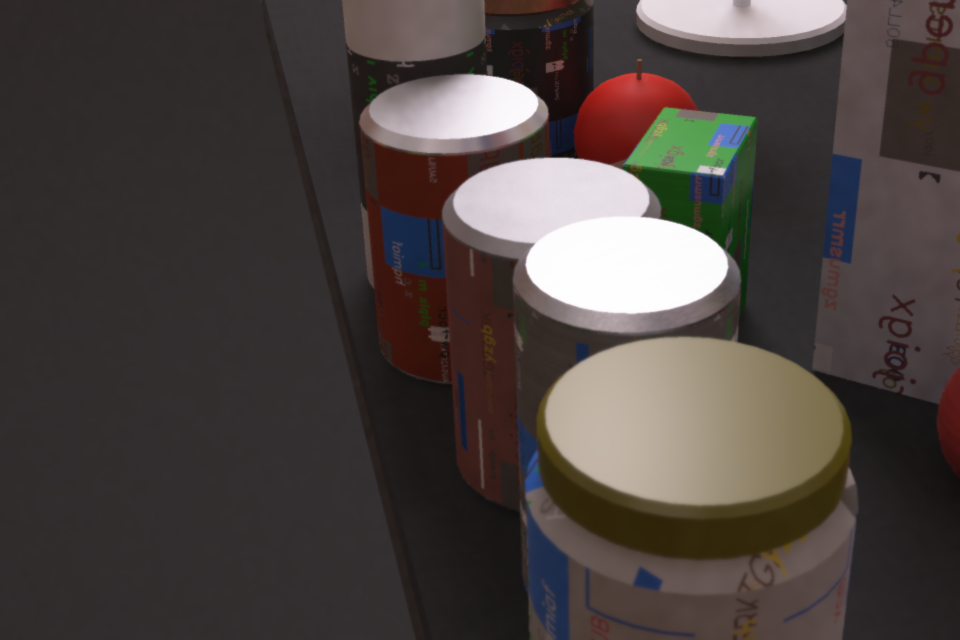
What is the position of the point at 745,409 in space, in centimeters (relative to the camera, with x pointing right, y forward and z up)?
(6.1, 32.3, -2.1)

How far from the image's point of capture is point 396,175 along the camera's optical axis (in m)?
0.533

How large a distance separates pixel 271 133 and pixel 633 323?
8.779ft

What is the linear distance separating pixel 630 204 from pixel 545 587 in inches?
6.98

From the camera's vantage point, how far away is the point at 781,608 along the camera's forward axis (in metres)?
0.306

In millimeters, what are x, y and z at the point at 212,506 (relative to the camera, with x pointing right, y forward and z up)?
(-359, 1891, -250)

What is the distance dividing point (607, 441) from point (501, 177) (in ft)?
0.636

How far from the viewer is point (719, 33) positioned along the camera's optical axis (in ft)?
2.917

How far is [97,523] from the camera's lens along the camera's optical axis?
1.869 meters

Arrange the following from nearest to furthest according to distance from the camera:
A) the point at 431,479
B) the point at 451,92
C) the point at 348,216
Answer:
the point at 431,479 → the point at 451,92 → the point at 348,216

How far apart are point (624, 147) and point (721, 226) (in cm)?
15.5

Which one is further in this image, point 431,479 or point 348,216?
point 348,216

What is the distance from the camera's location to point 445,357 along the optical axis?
1.860ft

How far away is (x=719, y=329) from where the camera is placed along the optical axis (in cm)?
39.5

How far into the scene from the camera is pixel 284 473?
1948mm

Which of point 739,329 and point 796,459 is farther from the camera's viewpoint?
point 739,329

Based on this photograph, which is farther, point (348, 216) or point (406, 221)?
point (348, 216)

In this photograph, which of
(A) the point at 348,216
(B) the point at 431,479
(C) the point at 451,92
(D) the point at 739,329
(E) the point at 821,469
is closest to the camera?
(E) the point at 821,469

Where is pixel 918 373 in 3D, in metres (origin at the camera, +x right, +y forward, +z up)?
(0.171, 0.551, -0.021)

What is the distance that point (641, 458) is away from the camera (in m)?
0.308

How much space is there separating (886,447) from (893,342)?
45 millimetres

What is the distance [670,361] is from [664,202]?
213mm

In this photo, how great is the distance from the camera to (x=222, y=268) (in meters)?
2.472
